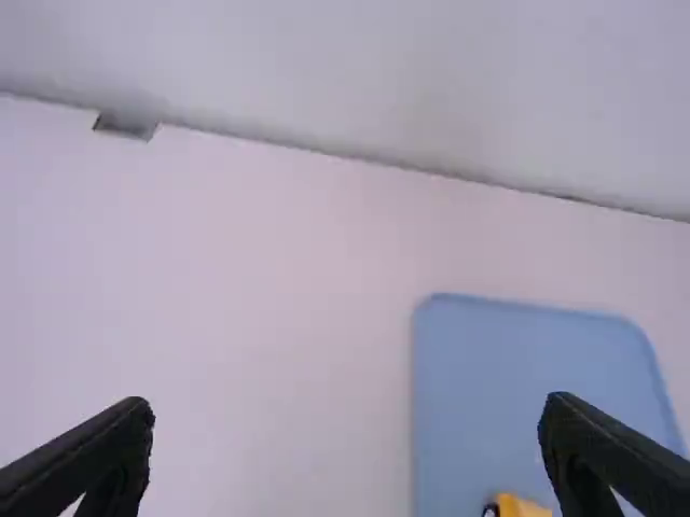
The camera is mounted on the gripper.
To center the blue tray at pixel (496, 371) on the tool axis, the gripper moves 14.9 centimeters to the right and 20.9 centimeters down.
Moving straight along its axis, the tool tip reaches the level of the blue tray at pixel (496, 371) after 26.4 centimeters.
